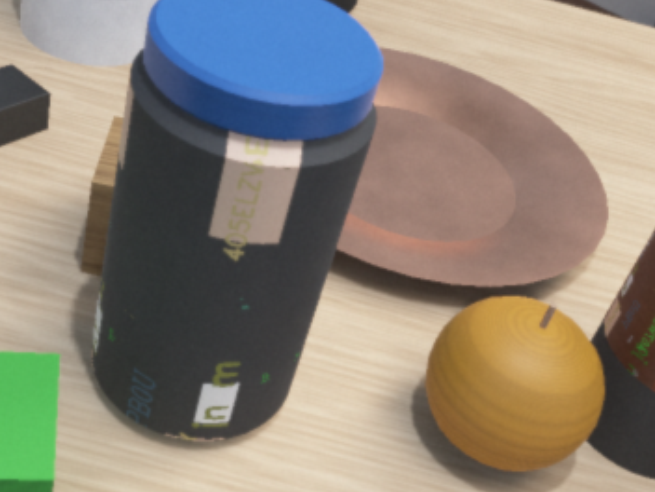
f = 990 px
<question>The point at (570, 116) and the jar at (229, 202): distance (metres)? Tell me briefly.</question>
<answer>approx 0.368 metres</answer>
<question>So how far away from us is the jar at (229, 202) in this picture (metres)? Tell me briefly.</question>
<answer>Its depth is about 0.274 metres.</answer>
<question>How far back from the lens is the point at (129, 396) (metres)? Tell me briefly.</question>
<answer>I'd say 0.334 metres.</answer>
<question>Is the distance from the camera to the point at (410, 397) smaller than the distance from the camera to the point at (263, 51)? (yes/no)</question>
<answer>no</answer>
